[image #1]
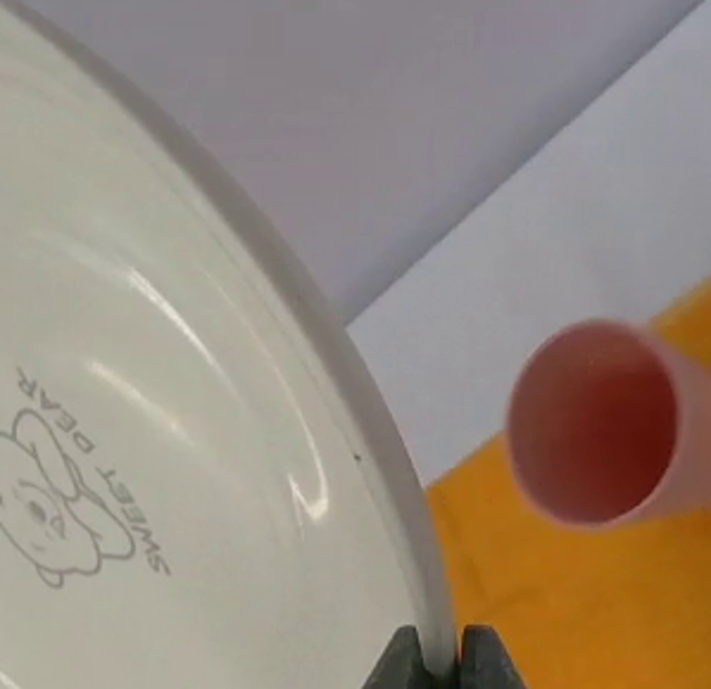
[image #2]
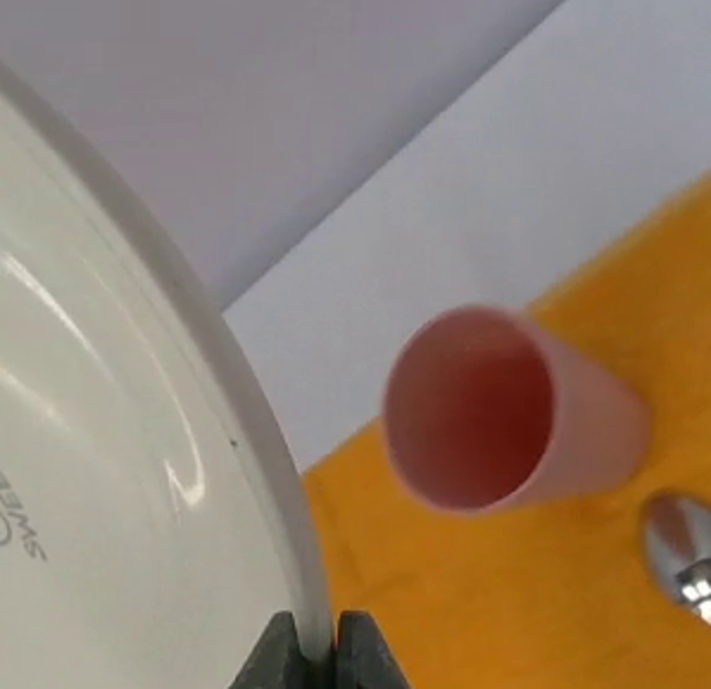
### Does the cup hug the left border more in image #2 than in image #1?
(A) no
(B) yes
(B) yes

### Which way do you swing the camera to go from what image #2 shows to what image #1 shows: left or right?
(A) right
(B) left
(B) left

